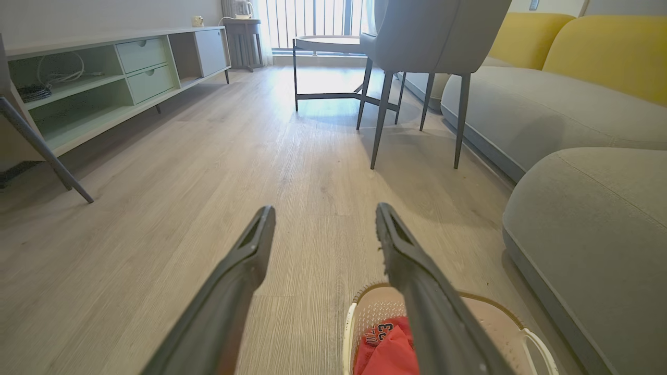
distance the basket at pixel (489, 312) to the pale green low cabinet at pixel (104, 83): 69.0 inches
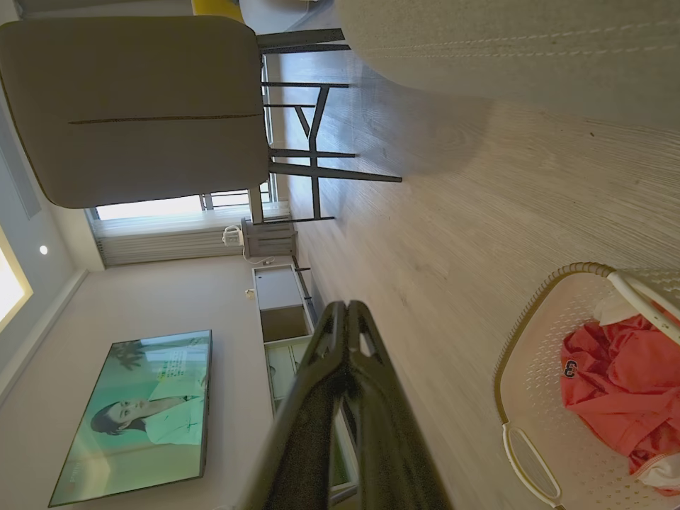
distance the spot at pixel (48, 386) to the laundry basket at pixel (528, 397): 123.2 inches
